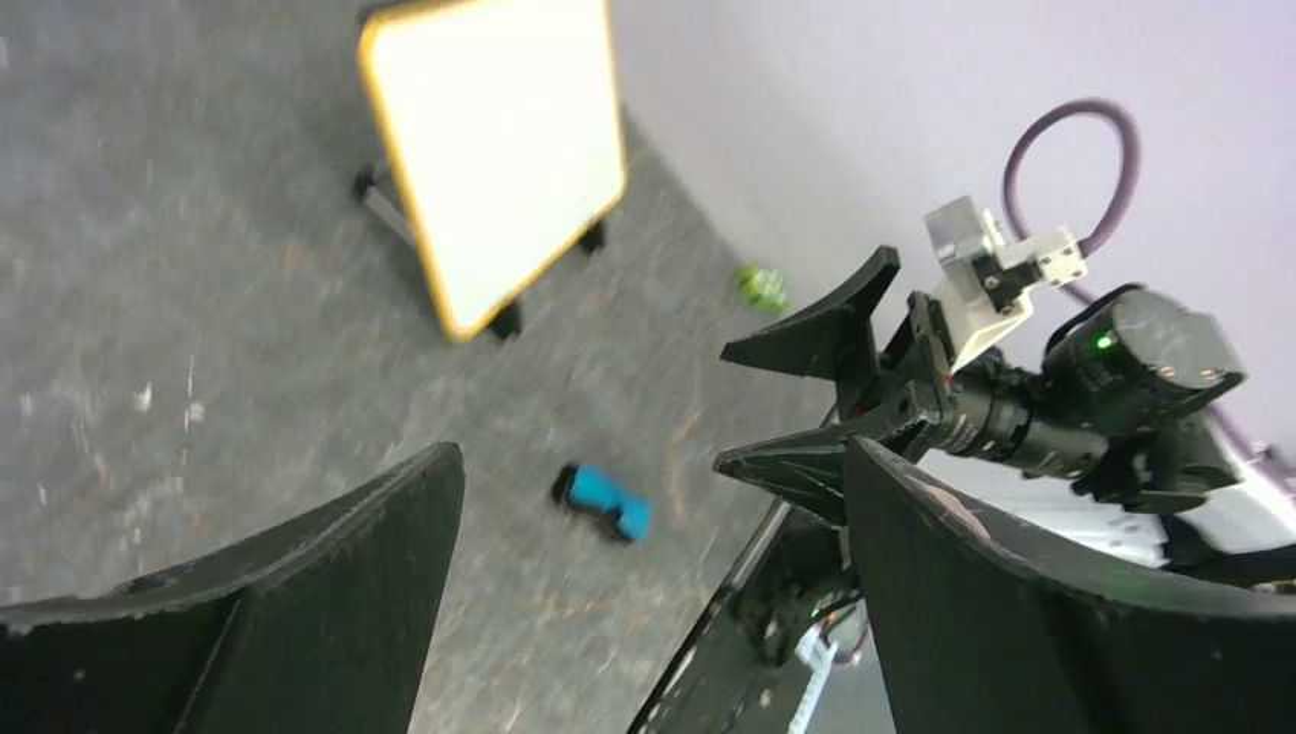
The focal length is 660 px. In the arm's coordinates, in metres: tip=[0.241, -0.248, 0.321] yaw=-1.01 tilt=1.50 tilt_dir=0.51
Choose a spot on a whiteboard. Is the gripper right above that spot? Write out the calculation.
Whiteboard: pixel (488, 75)
Going straight down, the gripper lands at: (308, 668)
Error right in the image ~ -0.014 m, after correcting for the viewing angle (in raw pixels, the point is right of the landing spot)
Error up in the image ~ 0.359 m
Image right, in the arm's axes = (cos(yaw), sin(yaw)) = (cos(-1.01), sin(-1.01)) = (0.532, -0.847)
Image up, in the arm's axes = (-sin(yaw), cos(yaw)) = (0.847, 0.532)
Move = error right * image right + error up * image up = -0.014 * (0.532, -0.847) + 0.359 * (0.847, 0.532) = (0.297, 0.203) m
Target = tip + move = (0.241, -0.248) + (0.297, 0.203) = (0.538, -0.045) m
Length of the move = sqrt(0.297**2 + 0.203**2) = 0.360 m
Lined up (within 0.02 m)? 0.360 >= 0.02, so no
